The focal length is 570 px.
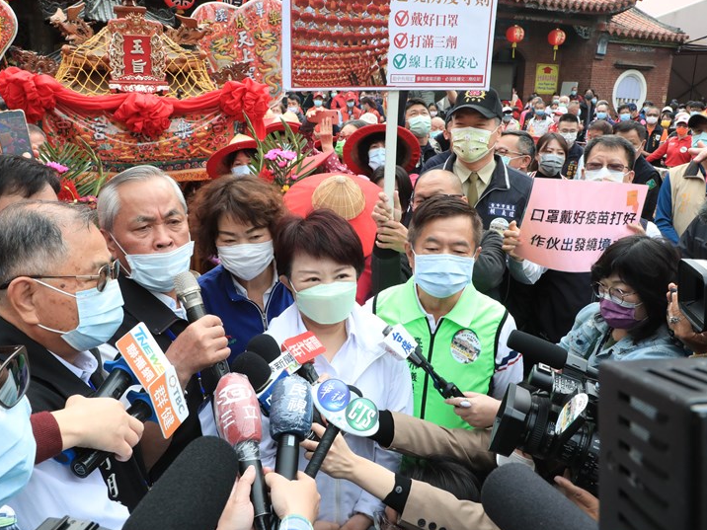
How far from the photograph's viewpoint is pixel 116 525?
4.31 ft

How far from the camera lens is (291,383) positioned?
1.37 meters

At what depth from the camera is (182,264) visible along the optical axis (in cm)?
215

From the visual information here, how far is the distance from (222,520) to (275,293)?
4.47 feet

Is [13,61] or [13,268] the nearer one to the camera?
[13,268]

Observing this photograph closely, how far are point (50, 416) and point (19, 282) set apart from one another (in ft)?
1.50

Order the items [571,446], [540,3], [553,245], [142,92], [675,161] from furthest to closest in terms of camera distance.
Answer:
[540,3] → [675,161] → [142,92] → [553,245] → [571,446]

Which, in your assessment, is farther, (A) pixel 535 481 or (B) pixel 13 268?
(B) pixel 13 268

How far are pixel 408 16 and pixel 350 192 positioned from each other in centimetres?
91

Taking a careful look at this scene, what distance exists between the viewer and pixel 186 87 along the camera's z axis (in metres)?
5.92

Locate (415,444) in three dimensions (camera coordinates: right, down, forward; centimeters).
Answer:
(19, 56, 178)

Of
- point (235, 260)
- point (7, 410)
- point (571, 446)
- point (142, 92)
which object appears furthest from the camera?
point (142, 92)

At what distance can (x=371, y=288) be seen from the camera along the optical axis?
9.67 ft

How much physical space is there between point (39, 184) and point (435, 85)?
182 centimetres

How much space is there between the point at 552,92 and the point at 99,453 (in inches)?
798

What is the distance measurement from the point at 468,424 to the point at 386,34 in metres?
1.83

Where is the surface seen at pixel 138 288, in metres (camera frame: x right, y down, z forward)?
(-0.79, 0.09, 2.11)

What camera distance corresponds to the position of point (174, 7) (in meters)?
14.7

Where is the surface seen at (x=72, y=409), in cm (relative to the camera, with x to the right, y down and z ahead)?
(-59, 30, 121)

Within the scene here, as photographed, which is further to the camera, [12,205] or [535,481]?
[12,205]

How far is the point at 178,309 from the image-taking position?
220 centimetres

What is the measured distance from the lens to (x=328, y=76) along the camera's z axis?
2.71 metres

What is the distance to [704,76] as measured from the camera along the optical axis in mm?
22930
